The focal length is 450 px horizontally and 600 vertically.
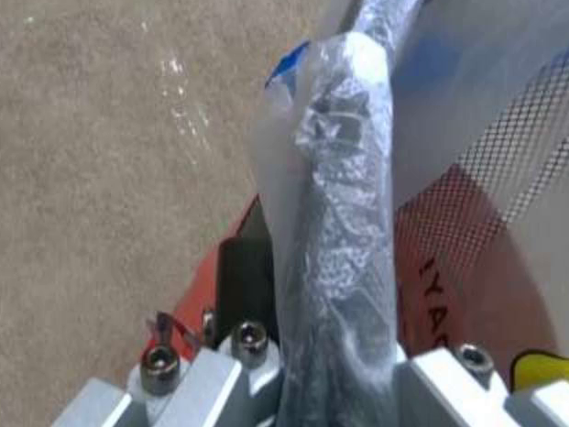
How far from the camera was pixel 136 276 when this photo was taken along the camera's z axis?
1.512 ft

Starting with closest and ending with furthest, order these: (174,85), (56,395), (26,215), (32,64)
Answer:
(56,395), (26,215), (32,64), (174,85)

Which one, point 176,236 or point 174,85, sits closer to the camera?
point 176,236

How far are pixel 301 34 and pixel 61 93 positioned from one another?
35.8cm

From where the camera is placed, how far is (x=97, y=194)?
47.2 centimetres

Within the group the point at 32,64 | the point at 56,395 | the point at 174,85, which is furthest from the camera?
the point at 174,85

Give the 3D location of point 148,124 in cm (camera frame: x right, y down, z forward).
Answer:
(-16.3, -8.0, 52.8)

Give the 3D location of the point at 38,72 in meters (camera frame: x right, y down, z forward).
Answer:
(-0.280, -0.121, 0.490)

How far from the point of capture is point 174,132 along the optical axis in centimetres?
54.0

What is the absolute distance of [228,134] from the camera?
1.883ft

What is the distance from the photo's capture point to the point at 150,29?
1.893 ft

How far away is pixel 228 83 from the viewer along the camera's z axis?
0.601 metres

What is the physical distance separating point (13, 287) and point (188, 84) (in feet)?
0.916

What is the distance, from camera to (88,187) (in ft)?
1.545

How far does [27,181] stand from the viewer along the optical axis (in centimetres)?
44.4

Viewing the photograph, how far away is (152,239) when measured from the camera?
48.3 centimetres

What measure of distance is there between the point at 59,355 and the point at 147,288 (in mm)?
99

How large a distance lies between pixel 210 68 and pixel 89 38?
0.506ft

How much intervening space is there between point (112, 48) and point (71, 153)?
0.413 feet

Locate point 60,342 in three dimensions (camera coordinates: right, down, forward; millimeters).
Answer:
(-214, 92, 407)

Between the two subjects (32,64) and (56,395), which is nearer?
(56,395)

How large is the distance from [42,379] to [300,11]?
537mm
